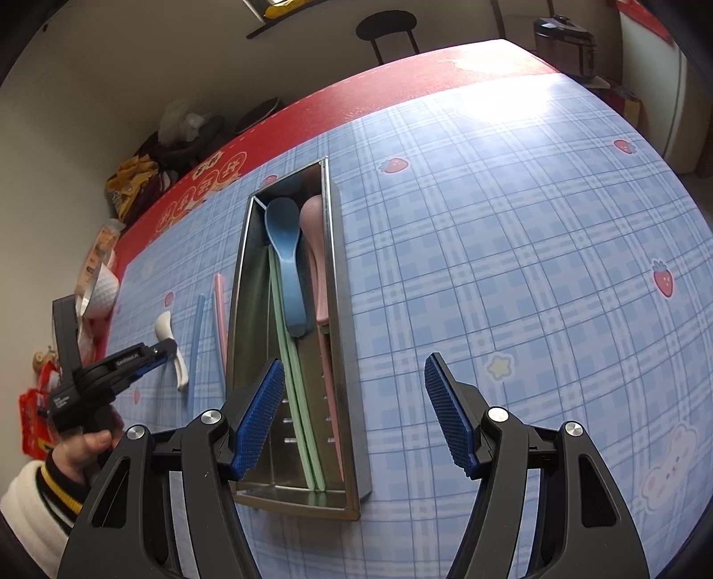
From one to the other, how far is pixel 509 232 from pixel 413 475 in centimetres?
17.9

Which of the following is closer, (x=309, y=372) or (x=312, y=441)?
(x=312, y=441)

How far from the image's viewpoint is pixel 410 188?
230 millimetres

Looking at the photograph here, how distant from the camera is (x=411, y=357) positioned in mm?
172

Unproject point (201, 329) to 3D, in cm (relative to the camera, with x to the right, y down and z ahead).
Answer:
(-16.8, 3.8, 27.5)

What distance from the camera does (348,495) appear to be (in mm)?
114

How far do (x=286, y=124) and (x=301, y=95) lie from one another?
0.816 meters

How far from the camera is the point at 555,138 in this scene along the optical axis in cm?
18.4

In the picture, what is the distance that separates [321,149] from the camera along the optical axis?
12.56 inches

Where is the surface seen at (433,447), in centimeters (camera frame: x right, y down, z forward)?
(4.9, 9.2, 14.3)

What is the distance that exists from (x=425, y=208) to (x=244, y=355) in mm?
186

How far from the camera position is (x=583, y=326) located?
0.128 m

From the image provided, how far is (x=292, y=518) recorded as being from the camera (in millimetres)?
153

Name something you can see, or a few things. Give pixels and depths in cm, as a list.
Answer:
- steel utensil tray (346, 356): 15.6 cm
- blue spoon (288, 263): 22.8 cm
- pink spoon (314, 236): 22.5 cm

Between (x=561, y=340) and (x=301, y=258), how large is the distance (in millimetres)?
222

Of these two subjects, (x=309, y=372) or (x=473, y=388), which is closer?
(x=473, y=388)

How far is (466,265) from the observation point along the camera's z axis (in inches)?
7.12

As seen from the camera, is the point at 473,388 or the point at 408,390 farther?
the point at 408,390
